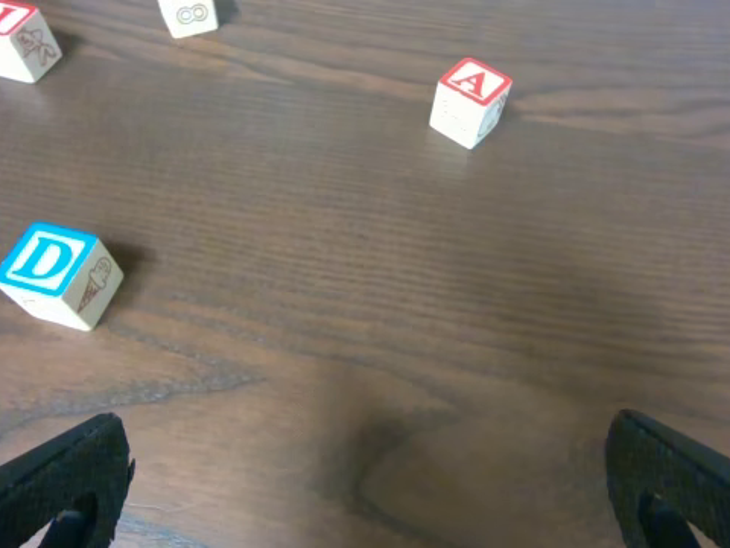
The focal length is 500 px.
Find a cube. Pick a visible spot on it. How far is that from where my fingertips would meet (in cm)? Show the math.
Where the fingertips would meet: at (357, 453), depth ≈ 9.5 cm
Cube: at (57, 274), depth ≈ 18.9 cm
Ahead = object depth - fingertip depth = 18.9 - 9.5 = 9.4 cm
Right of the fingertips ≈ -11.6 cm
Down from the fingertips ≈ -3.4 cm
Total distance = sqrt(ahead^2 + right^2 + down^2) = sqrt(9.4^2 + (-11.6)^2 + (-3.4)^2) = 15.3 cm
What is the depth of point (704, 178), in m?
0.273
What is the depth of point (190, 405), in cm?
19.6
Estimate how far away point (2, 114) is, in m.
0.272
